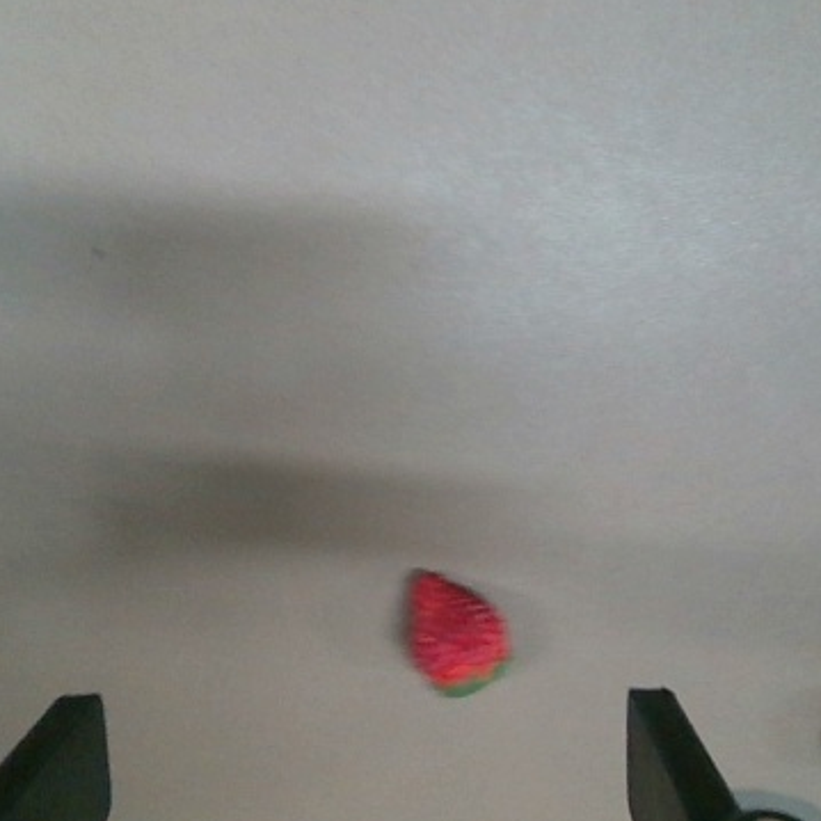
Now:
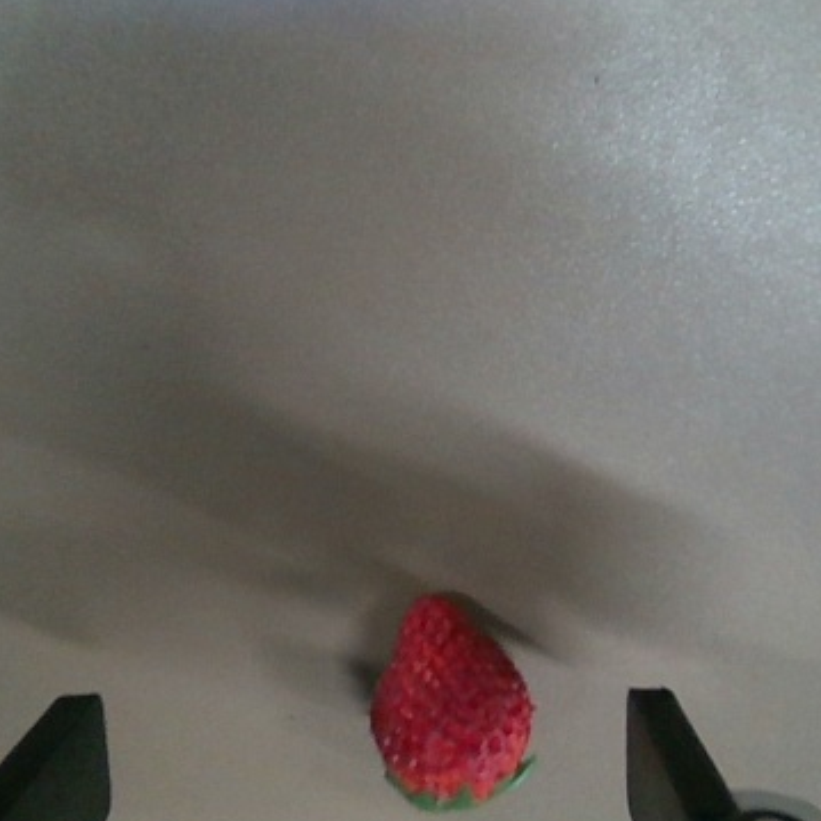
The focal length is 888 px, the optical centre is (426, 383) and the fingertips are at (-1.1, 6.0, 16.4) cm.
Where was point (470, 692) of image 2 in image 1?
[460, 616]
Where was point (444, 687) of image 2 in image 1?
[443, 617]
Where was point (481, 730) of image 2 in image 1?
[471, 635]
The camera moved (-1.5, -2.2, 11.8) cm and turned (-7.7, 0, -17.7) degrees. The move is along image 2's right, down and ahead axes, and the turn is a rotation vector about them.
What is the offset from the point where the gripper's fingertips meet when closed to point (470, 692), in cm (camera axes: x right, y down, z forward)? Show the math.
Match in image 1: (460, 616)
Lens distortion: small
Without the rotation = (460, 616) rotated by (7.7, 0, 17.7) degrees = (407, 493)
Disparity in y = 493 - 692 = -199 px
Pixels from centre = 493 - 383 = 110 px
Depth = (focal length * move down - pixels from centre * move ahead) / disparity = (888 * (-2.2) - 110 * 11.8) / (-199) = (-1953.6 - 1298) / (-199) = -3251.6 / (-199) = 16.3 cm
Right of the camera = (x - centre x) * depth / focal length = (470 - 426) * 16.3 / 888 = 0.8 cm
Down from the camera = (y - centre y) * depth / focal length = (692 - 383) * 16.3 / 888 = 5.7 cm
From the fingertips = (right, down, depth) - fingertips = (0.8, 5.7, 16.3) - (-1.1, 6.0, 16.4) = (1.9, -0.3, -0.1) cm
Between the fingers? yes
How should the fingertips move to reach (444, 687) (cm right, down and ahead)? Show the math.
Match in image 1: (443, 617)
Lens distortion: small
Without the rotation = (443, 617) rotated by (7.7, 0, 17.7) degrees = (390, 489)
Disparity in y = 489 - 687 = -198 px
Pixels from centre = 489 - 383 = 106 px
Depth = (focal length * move down - pixels from centre * move ahead) / disparity = (888 * (-2.2) - 106 * 11.8) / (-198) = (-1953.6 - 1250.8) / (-198) = -3204.4 / (-198) = 16.2 cm
Right of the camera = (x - centre x) * depth / focal length = (444 - 426) * 16.2 / 888 = 0.3 cm
Down from the camera = (y - centre y) * depth / focal length = (687 - 383) * 16.2 / 888 = 5.5 cm
From the fingertips = (right, down, depth) - fingertips = (0.3, 5.5, 16.2) - (-1.1, 6.0, 16.4) = (1.4, -0.5, -0.2) cm
Between the fingers? yes
